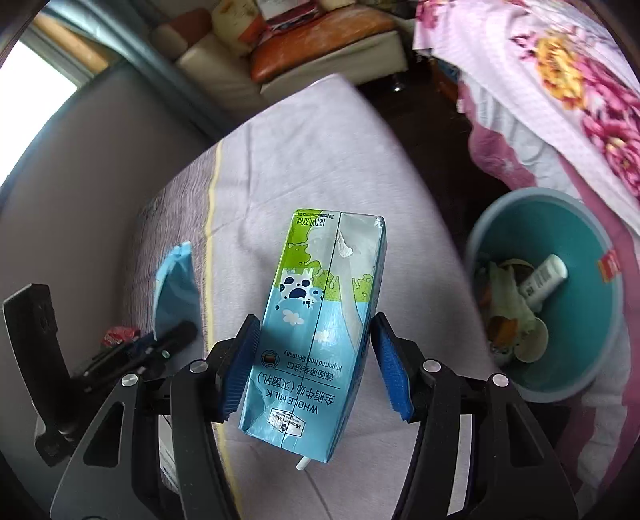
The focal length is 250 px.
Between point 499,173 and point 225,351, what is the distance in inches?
25.15

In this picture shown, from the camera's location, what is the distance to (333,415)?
3.49 inches

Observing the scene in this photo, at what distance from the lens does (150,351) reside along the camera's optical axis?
140mm

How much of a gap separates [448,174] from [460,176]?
4.6 centimetres

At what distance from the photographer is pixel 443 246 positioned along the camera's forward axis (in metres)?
0.179

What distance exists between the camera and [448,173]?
0.749 metres

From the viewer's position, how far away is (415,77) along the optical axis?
0.936 meters

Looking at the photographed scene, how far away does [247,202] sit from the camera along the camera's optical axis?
29.9 centimetres

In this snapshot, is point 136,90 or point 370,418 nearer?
point 370,418

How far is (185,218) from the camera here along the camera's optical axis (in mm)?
369

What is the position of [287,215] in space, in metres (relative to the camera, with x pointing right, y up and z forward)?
(-0.031, 0.048, 0.262)

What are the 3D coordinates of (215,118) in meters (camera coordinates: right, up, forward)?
(-0.428, 0.604, 0.873)

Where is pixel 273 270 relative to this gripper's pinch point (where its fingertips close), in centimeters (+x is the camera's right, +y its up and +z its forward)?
(-4.3, 2.5, 11.4)

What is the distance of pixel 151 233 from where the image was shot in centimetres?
42.2

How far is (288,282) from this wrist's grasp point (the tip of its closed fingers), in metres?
0.032

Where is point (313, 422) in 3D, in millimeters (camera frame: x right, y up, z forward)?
(-1, -70, 89)

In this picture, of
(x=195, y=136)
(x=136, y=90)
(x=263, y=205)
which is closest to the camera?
(x=263, y=205)

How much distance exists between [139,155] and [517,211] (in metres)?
1.005

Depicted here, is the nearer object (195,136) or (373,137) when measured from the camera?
(373,137)

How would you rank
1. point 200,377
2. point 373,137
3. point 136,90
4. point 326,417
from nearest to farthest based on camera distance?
point 200,377, point 326,417, point 373,137, point 136,90

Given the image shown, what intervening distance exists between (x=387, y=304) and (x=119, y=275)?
592 millimetres

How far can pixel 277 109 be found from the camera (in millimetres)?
365

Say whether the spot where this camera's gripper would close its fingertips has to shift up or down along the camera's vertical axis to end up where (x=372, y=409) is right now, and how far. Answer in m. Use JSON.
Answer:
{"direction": "down", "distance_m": 0.077}

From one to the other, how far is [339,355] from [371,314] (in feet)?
0.080

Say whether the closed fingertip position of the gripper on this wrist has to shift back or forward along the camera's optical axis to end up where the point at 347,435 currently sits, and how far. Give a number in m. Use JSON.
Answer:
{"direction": "forward", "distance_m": 0.028}

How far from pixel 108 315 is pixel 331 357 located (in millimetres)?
625

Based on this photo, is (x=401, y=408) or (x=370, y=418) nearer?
(x=401, y=408)
